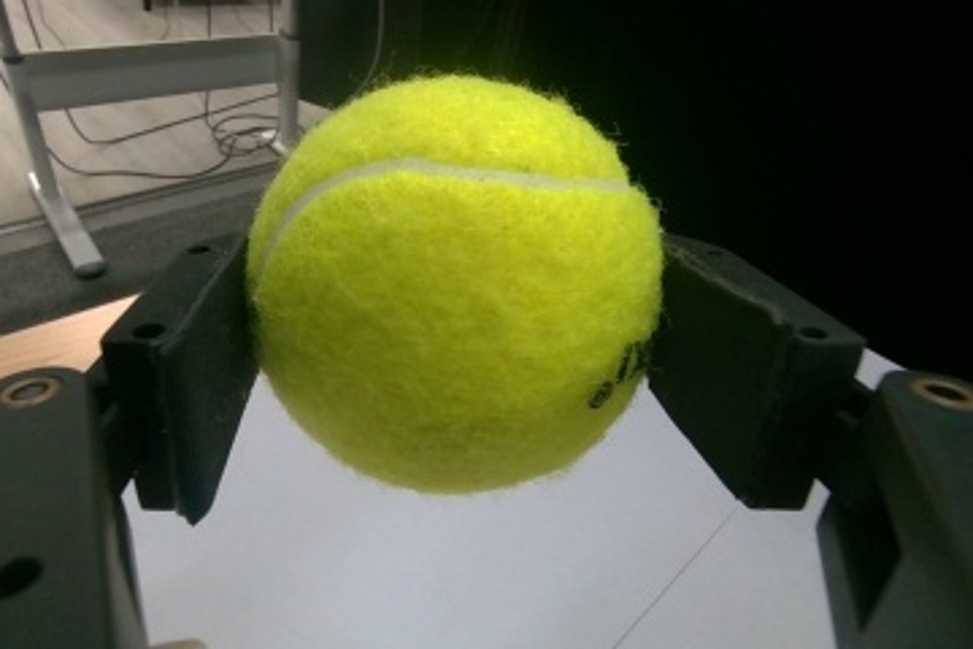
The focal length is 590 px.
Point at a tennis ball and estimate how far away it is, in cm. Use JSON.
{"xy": [452, 279], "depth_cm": 8.1}
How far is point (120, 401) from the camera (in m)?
0.077
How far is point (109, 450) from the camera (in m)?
0.074
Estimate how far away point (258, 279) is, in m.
0.097
